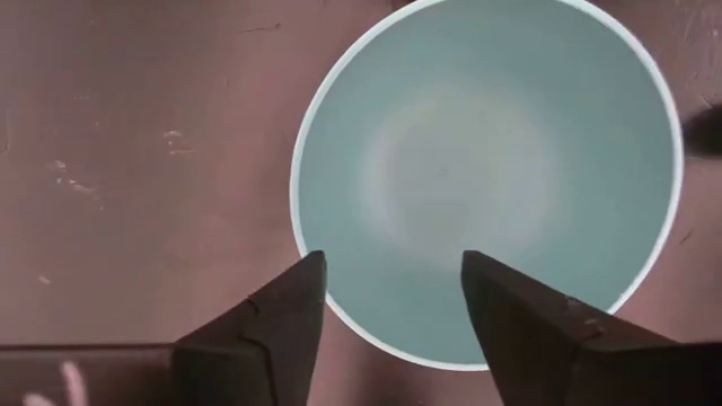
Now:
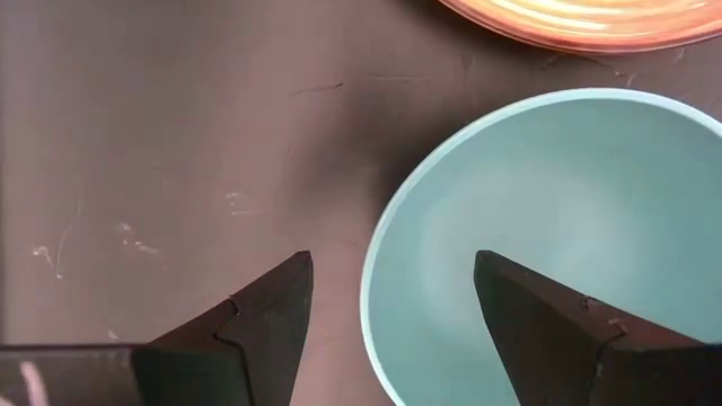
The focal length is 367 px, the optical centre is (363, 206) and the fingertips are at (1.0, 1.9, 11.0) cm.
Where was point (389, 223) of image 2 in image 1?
[305, 142]
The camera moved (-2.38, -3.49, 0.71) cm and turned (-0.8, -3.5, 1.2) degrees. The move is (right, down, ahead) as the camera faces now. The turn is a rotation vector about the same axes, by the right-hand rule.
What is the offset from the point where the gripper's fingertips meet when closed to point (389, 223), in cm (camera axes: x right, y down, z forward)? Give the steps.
In image 1: (305, 142)
Lens distortion: small
Corrected for the turn = (305, 142) rotated by (0.8, 3.5, -1.2) degrees = (326, 138)
Shift in y = 138 − 223 = -85 px
Pixels from centre = 138 − 206 = -68 px
Depth = (focal length × move down − pixels from centre × move ahead) ÷ shift = (367 × (-3.49) − (-68) × 0.71) ÷ (-85) = (-1280.83 − (-48.28)) ÷ (-85) = -1232.55 ÷ (-85) = 14.5 cm
Right of the camera = (x − centre x) × depth ÷ focal length = (389 − 363) × 14.5 ÷ 367 = 1.0 cm
Down from the camera = (y − centre y) × depth ÷ focal length = (223 − 206) × 14.5 ÷ 367 = 0.7 cm
Offset = (right, down, depth) − fingertips = (1.0, 0.7, 14.5) − (1.0, 1.9, 11.0) = (0.0, -1.2, 3.5) cm
Is that point where the fingertips would close? no
